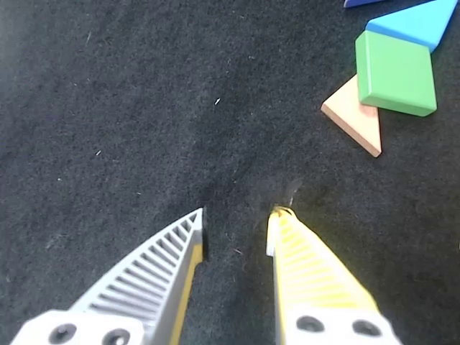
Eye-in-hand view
In the real world, how wide is the small green block near (393, 66)? Report lengths in cm. Leave out the unit.
3.4
Tell me the distance between the small green block near (393, 66) and the blue triangle near (420, 24). Report lengths in cm. Leave out the unit.
3.1
What depth would a depth sensor at the camera report for the tan triangle near (358, 118)? Report lengths in cm. Leave out the unit.
14.7
I want to know how far the blue triangle near (420, 24) is from the camera. Report lengths in cm. Leave out the unit.
15.4
